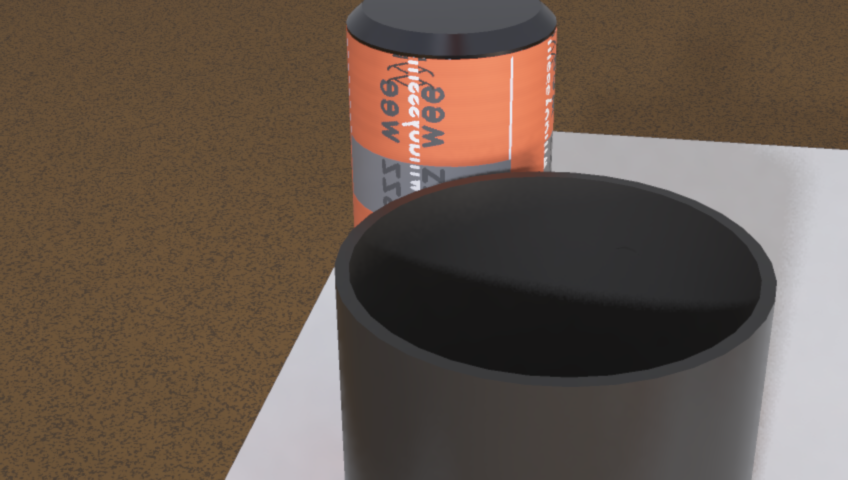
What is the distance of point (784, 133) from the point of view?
1.37 m

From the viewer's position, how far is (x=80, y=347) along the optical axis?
39.91 inches

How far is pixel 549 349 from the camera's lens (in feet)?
1.09

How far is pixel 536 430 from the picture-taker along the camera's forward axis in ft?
0.78

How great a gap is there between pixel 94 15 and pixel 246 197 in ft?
2.03

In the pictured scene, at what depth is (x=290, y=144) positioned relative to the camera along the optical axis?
135.5 centimetres

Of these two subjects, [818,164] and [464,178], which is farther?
[818,164]

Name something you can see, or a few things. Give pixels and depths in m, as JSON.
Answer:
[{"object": "mug", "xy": [551, 314], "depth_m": 0.326}]

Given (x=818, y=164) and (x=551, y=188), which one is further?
(x=818, y=164)

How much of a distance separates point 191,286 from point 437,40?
817 mm

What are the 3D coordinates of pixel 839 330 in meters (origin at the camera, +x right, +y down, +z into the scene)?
(0.140, 0.031, 0.442)

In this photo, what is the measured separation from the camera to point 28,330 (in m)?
1.04

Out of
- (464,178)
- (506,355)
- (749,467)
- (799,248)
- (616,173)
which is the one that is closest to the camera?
(749,467)

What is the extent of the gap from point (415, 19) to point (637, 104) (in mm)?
1152

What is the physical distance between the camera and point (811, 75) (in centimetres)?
151.4

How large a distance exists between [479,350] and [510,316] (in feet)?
0.04

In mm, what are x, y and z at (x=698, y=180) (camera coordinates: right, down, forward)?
(115, -25, 548)

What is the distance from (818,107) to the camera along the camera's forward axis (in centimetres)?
142.8
